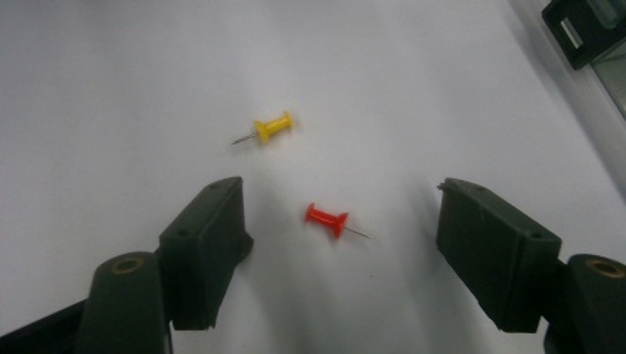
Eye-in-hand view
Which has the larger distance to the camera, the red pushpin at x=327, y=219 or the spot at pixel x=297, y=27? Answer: The spot at pixel x=297, y=27
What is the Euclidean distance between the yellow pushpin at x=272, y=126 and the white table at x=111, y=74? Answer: About 69mm
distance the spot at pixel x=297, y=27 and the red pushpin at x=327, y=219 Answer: About 80mm
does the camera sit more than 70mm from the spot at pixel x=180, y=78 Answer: Yes
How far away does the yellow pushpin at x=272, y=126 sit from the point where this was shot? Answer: About 113mm
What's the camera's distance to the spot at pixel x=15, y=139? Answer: About 117mm
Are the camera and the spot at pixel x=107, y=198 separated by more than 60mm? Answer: Yes
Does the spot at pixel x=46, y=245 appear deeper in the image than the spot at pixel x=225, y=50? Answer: No
